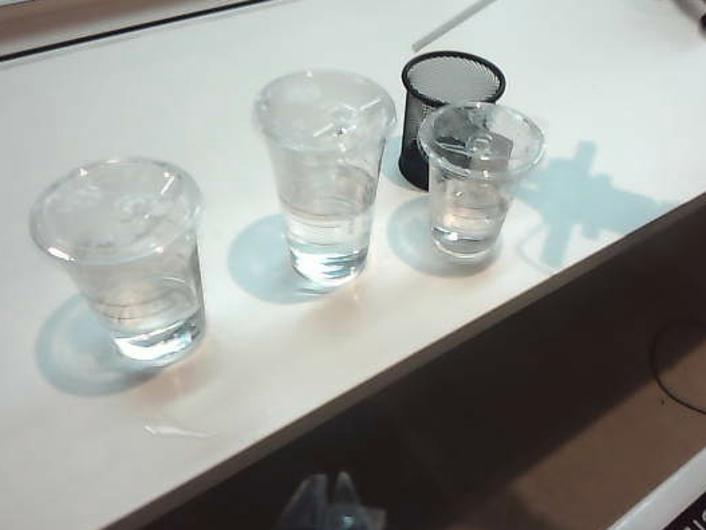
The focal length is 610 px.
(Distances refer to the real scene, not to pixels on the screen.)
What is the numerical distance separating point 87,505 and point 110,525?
20mm

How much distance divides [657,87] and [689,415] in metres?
0.815

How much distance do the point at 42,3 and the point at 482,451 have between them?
1030mm

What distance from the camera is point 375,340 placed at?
462 mm

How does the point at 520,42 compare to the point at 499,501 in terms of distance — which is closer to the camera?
the point at 520,42

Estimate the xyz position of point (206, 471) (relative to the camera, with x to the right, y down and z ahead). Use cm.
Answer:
(-9.2, 13.1, 39.5)

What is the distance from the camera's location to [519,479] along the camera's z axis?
3.751 feet

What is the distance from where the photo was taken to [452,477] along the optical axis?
1.148 metres

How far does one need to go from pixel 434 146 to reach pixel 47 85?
47.2cm

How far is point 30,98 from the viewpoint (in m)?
0.669

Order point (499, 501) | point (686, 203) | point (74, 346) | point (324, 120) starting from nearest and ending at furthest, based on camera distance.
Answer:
1. point (324, 120)
2. point (74, 346)
3. point (686, 203)
4. point (499, 501)

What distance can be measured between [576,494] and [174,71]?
0.990 metres

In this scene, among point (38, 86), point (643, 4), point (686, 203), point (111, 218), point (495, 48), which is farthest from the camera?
point (643, 4)

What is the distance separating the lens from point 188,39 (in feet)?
2.499

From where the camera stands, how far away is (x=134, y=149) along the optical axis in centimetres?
61.3

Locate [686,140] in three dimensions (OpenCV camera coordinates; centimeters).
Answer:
(36.3, -13.6, 64.4)

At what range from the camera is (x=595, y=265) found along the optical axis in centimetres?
54.1

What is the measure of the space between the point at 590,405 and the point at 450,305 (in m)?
0.912

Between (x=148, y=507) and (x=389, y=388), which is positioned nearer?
(x=148, y=507)

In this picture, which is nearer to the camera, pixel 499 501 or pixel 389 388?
pixel 499 501

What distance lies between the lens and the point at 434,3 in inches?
33.47

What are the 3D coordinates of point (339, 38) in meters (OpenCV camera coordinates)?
(-0.017, -0.289, 0.775)

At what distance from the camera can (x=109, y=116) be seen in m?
0.651
